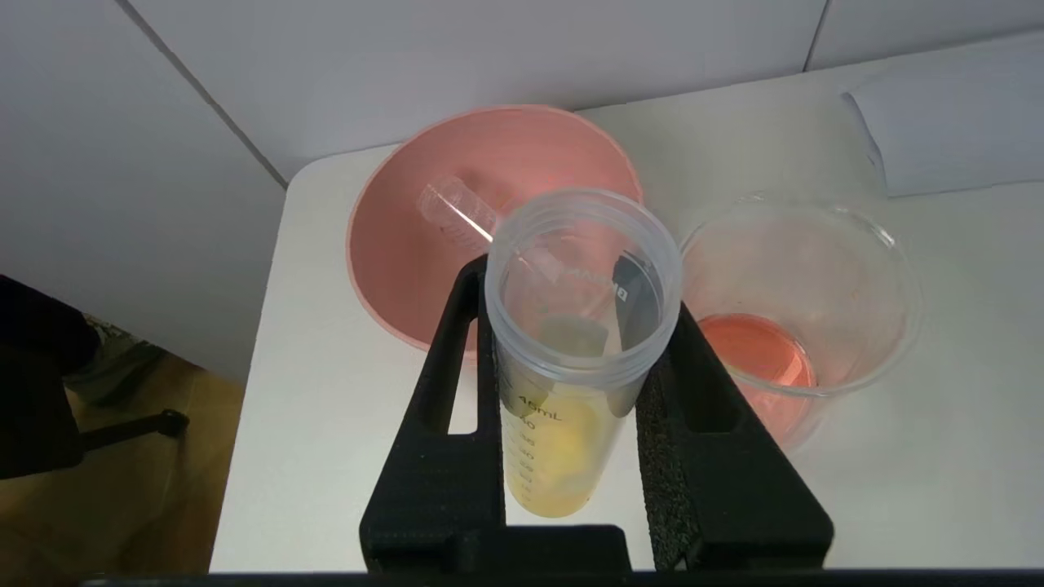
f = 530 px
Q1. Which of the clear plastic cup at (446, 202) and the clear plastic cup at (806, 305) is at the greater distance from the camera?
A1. The clear plastic cup at (446, 202)

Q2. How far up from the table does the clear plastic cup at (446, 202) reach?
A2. 5.7 centimeters

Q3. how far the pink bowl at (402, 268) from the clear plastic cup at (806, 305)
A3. 20.9 centimeters

